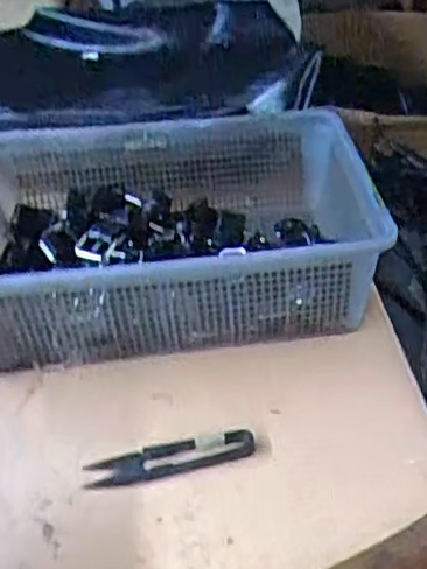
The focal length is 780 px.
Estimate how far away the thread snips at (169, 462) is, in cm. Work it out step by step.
Opposite edges: (83, 485), (255, 446)
Real size ≈ 10.6 cm
Apparent size = √((255 − 83)² + (485 − 446)²) = 176 px
Distance = focal length × real size / apparent size = 780 × 10.6 / 176 = 47.0 cm
